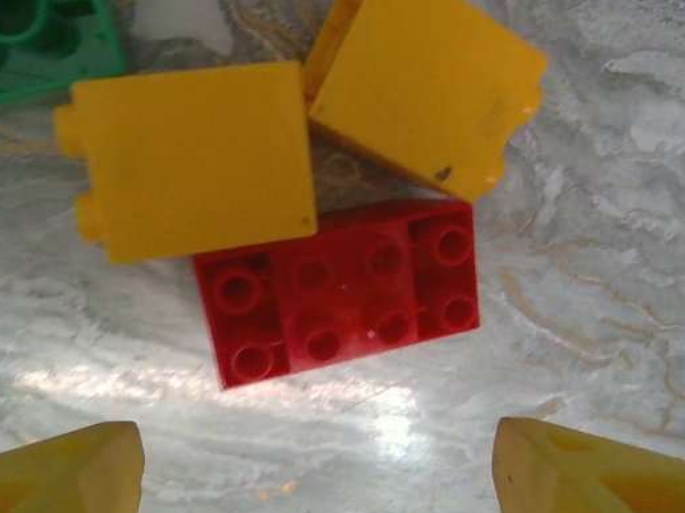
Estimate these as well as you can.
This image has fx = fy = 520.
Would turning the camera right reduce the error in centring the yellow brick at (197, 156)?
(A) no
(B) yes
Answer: (A)
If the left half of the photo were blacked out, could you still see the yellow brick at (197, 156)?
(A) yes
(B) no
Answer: (B)
